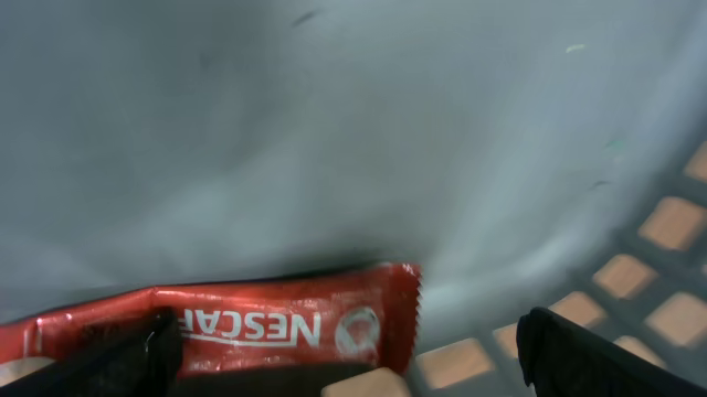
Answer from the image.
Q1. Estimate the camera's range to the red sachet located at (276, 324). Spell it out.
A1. Ten centimetres

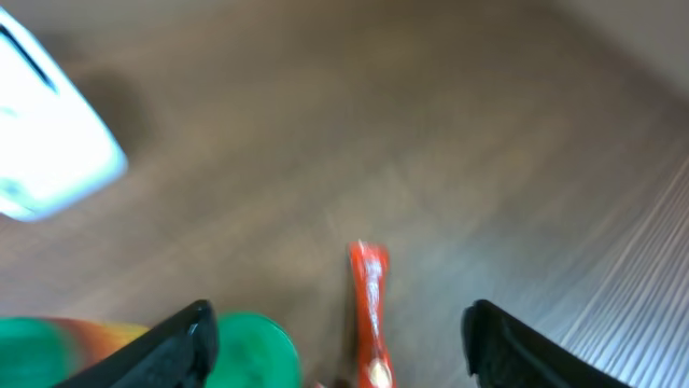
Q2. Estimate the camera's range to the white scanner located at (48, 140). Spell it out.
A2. Twenty-four centimetres

